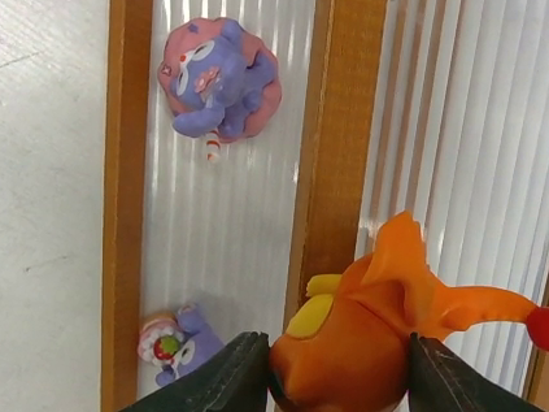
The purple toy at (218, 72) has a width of 5.8 centimeters.
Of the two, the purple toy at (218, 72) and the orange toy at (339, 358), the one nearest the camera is the orange toy.
